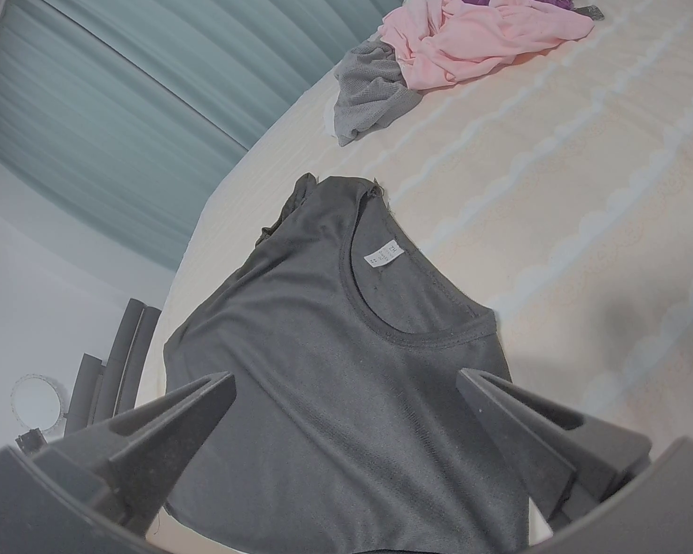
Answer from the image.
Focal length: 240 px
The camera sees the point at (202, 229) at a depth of 100 centimeters.
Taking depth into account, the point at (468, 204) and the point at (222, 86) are 162 centimeters apart.
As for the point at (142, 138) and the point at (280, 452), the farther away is the point at (142, 138).
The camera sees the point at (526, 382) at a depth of 11 centimeters.
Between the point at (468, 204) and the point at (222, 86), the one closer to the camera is the point at (468, 204).
